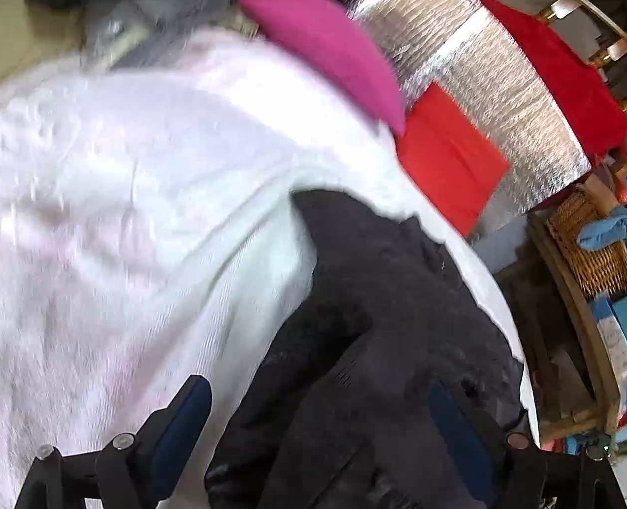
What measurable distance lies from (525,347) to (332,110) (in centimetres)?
109.7

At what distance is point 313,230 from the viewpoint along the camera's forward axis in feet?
1.038

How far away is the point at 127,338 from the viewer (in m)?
0.160

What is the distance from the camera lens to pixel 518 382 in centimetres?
43.9

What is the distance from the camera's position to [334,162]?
0.535 metres

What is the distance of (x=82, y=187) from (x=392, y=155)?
0.619 m

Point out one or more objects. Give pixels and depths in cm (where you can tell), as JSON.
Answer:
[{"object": "pink pillow", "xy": [324, 44], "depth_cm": 47.8}, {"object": "white bedcover", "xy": [96, 203], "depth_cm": 19.8}, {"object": "red cushion", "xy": [449, 154], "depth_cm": 85.9}, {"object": "black padded jacket", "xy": [369, 352]}, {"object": "silver foil panel", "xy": [468, 64], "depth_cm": 78.2}, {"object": "wicker basket", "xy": [597, 270]}]

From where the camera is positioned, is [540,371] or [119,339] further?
[540,371]

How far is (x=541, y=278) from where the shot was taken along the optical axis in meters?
1.088

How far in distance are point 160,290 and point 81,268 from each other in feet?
0.205

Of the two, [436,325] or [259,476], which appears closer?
[259,476]

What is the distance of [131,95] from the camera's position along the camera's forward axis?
0.306 metres

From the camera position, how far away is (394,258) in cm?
34.2

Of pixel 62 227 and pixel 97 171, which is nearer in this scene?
pixel 62 227

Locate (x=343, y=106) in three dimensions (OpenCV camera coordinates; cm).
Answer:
(5.7, -29.8, 55.8)

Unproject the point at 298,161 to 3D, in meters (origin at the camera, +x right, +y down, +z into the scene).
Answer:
(-0.022, -0.138, 0.437)

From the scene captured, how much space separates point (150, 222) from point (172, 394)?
0.441 feet

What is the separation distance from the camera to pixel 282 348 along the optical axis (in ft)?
0.680
